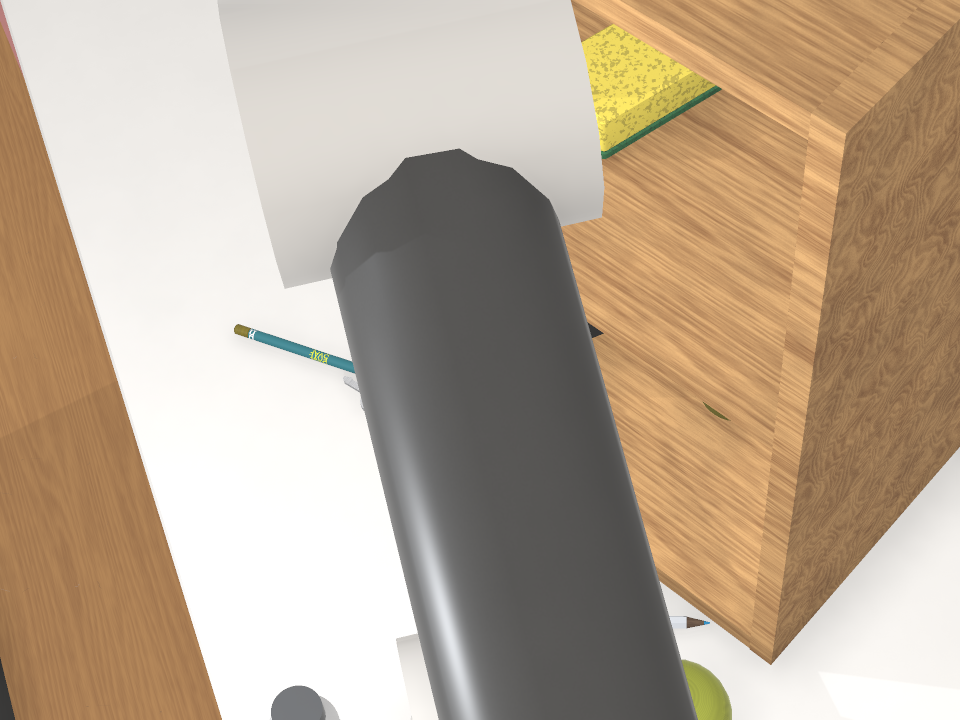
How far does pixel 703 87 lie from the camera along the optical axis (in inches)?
41.42

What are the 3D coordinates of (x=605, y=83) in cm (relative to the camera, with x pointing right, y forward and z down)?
(7.0, 103.1, -15.3)

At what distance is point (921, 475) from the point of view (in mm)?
1186

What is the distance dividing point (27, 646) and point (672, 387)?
100.2 centimetres

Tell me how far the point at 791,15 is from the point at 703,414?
50.7cm

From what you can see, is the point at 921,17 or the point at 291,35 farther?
the point at 921,17

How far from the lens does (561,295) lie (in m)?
0.535

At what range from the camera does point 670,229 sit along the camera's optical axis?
1015mm

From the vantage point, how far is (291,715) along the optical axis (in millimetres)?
1067

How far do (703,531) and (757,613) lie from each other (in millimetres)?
90

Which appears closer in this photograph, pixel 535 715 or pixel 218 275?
pixel 535 715

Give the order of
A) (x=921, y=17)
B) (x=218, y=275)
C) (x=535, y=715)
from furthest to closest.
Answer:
(x=218, y=275), (x=921, y=17), (x=535, y=715)

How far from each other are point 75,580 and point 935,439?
1.148 meters

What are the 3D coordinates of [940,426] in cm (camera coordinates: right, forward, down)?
(28.5, 114.9, 4.1)

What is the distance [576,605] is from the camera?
49.8cm

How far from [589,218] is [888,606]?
2.207ft

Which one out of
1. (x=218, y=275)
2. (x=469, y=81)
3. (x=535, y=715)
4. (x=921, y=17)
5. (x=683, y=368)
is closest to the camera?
(x=535, y=715)

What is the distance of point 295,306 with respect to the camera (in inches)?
52.39

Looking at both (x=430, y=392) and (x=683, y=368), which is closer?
(x=430, y=392)

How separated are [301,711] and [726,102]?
42.5cm

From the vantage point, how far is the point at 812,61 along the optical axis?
749 millimetres

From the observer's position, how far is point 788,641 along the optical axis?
115.7 centimetres

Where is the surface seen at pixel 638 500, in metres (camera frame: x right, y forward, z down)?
(0.103, 1.206, 0.091)
